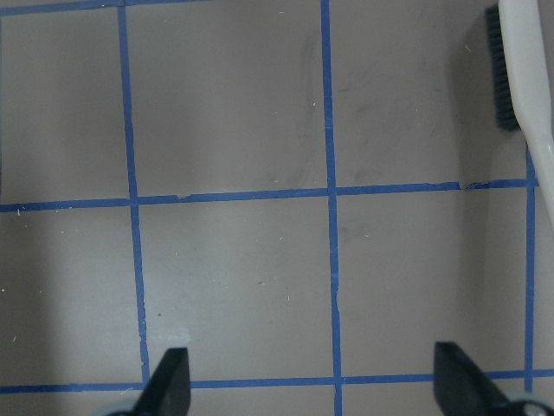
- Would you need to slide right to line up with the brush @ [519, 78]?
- Yes
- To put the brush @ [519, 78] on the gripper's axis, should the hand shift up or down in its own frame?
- Go up.
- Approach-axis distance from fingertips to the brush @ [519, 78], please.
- It's 28.1 centimeters.
